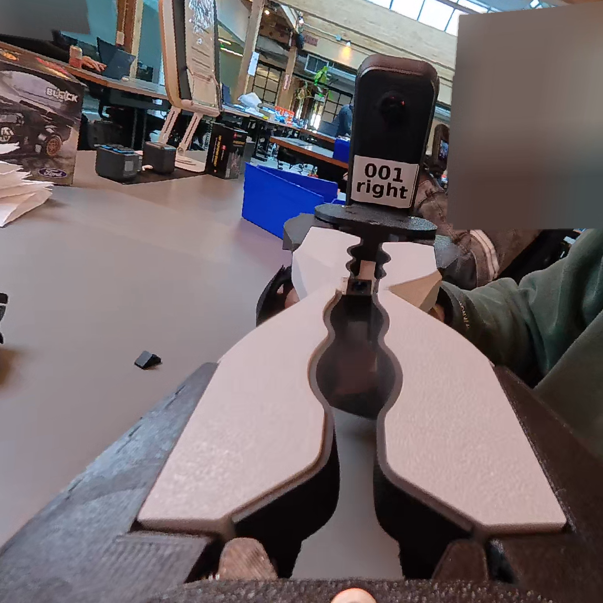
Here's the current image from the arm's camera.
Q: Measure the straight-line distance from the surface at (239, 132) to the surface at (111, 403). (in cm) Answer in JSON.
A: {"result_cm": 109.0}
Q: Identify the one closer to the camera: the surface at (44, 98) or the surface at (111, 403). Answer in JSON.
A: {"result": "surface at (111, 403)"}
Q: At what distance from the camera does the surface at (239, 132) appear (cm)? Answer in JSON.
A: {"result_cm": 123.0}
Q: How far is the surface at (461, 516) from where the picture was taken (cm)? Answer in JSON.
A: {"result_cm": 5.9}
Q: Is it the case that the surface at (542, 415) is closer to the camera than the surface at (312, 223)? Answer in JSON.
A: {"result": true}
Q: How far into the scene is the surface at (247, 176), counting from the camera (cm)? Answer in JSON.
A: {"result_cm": 82.2}
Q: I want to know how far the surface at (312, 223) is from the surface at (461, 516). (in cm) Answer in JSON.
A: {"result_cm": 18.9}
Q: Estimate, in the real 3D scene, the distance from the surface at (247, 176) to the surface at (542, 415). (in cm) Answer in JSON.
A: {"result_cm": 79.9}
